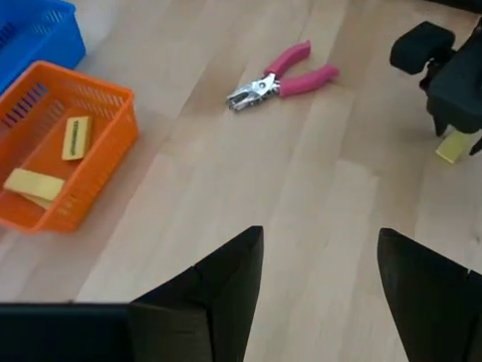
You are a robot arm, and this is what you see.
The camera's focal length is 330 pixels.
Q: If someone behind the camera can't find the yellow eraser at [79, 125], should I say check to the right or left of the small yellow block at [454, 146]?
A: Left
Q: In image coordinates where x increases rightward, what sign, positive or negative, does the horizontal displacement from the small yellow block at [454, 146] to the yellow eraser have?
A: Negative
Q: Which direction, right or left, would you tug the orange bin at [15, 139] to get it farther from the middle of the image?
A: Left
